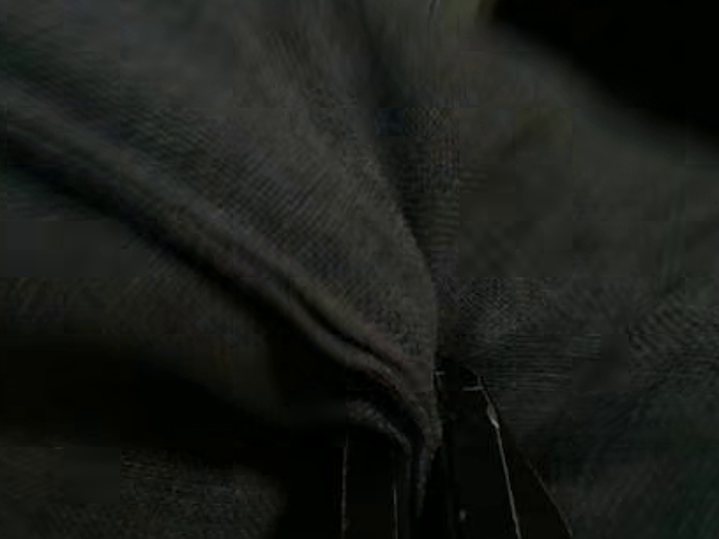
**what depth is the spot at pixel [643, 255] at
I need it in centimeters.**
roughly 10.3 cm

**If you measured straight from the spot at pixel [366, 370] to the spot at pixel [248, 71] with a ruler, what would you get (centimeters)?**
roughly 4.4 cm

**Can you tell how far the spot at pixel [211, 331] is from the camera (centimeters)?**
roughly 7.5 cm

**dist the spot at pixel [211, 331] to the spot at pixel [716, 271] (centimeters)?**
roughly 6.9 cm

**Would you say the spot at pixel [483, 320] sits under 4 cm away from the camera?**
no

